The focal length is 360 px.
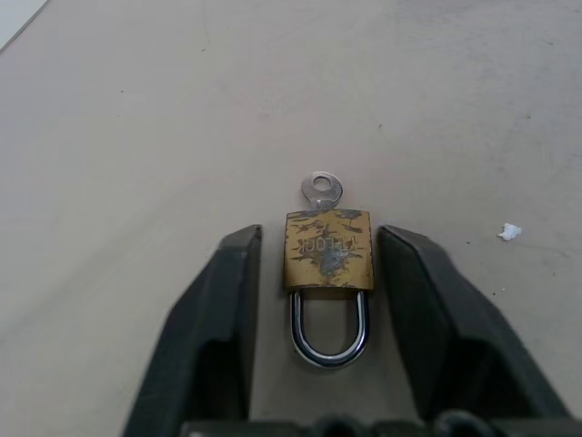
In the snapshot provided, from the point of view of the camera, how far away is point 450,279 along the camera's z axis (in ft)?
0.234

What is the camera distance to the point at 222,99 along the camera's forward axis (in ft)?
0.447

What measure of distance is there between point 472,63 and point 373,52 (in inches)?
1.48

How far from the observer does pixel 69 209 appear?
4.59 inches

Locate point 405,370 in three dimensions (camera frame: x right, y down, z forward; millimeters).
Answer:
(27, 36, 83)

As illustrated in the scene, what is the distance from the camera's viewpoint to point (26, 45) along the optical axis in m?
0.167

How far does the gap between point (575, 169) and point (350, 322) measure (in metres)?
0.086

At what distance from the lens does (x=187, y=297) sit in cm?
7.0

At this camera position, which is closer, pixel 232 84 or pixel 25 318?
pixel 25 318

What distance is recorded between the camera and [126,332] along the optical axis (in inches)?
3.74

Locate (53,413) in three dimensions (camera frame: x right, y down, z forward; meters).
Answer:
(-0.059, 0.048, 0.087)

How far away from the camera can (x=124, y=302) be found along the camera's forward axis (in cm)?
9.9

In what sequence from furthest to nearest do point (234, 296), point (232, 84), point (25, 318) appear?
point (232, 84)
point (25, 318)
point (234, 296)

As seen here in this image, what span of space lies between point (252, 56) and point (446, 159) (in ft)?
0.286

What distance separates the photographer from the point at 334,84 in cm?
13.5

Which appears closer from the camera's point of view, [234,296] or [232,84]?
[234,296]

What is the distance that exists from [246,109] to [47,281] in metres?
0.086

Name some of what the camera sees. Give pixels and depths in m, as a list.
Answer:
- brass padlock (327, 250): 0.097 m
- key (320, 191): 0.108 m
